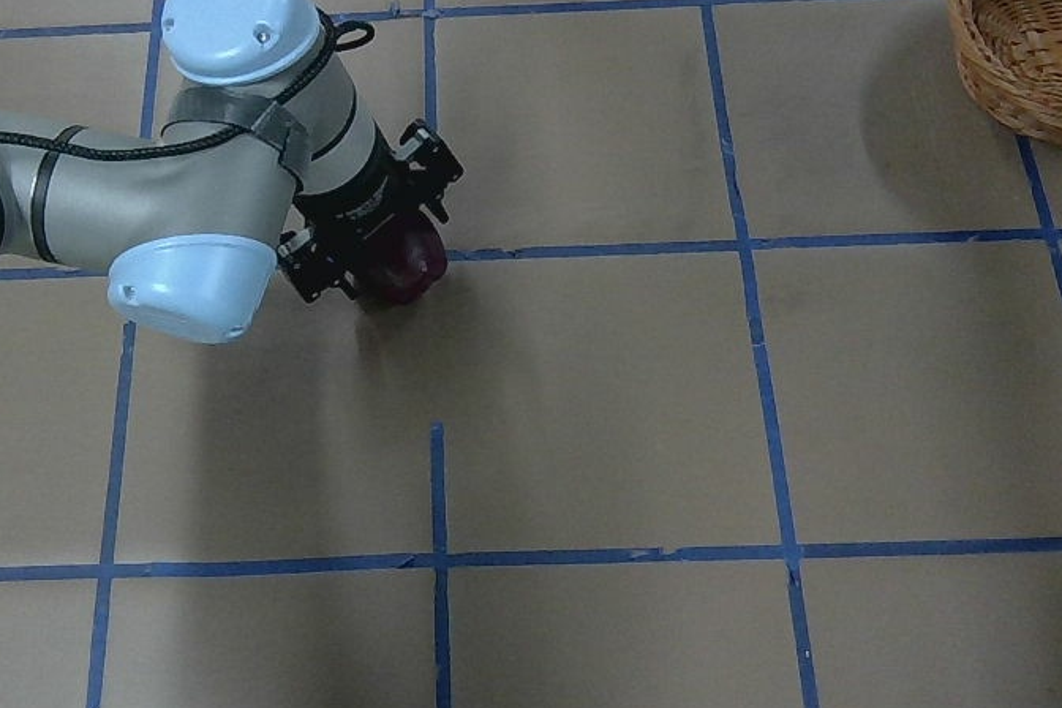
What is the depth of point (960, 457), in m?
0.80
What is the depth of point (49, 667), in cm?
77.0
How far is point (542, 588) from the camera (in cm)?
77.3
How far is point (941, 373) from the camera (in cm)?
82.4
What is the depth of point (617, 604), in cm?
76.8
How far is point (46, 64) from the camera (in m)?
0.98
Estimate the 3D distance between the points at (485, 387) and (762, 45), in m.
0.39
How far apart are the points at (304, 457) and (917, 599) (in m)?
0.44
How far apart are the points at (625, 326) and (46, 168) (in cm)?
46.5
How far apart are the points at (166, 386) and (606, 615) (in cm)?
36.7
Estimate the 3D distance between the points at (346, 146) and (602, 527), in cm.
34.0
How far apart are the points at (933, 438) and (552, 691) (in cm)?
33.3
